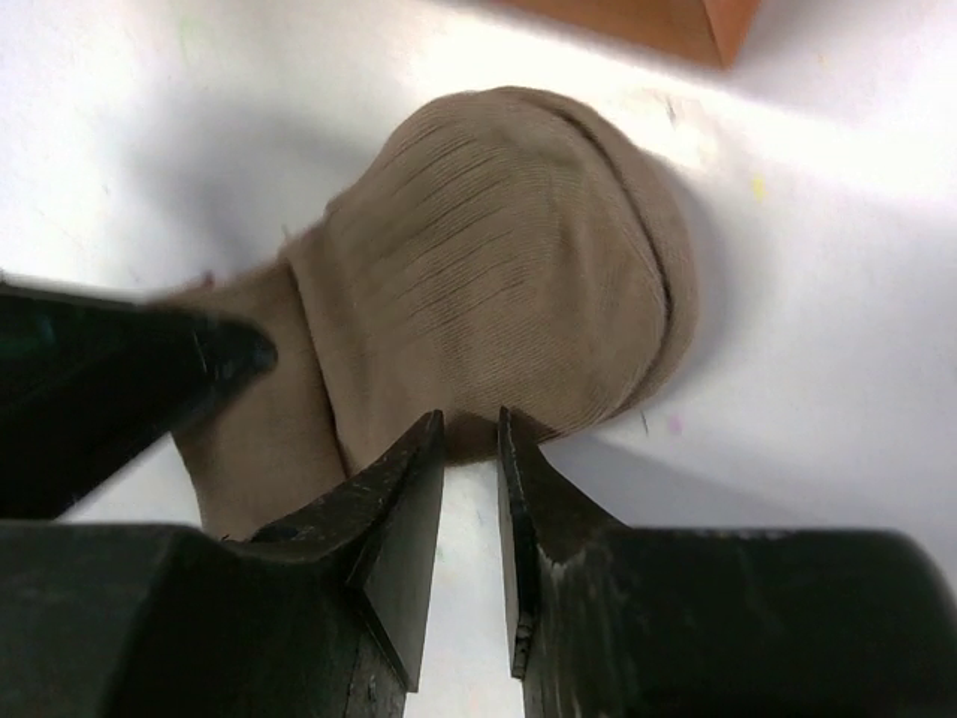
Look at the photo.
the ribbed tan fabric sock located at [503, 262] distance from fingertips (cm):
4.4
